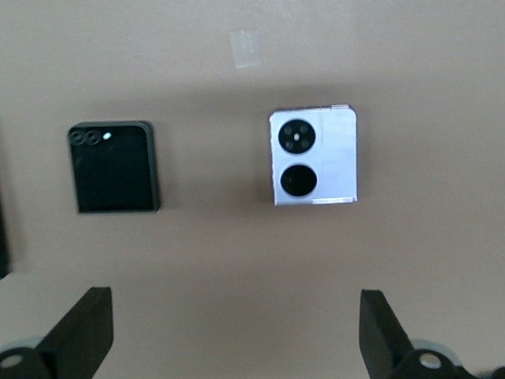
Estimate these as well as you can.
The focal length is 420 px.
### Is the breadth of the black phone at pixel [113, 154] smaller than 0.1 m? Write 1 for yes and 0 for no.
1

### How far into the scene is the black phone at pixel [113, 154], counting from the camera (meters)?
approx. 0.375 m

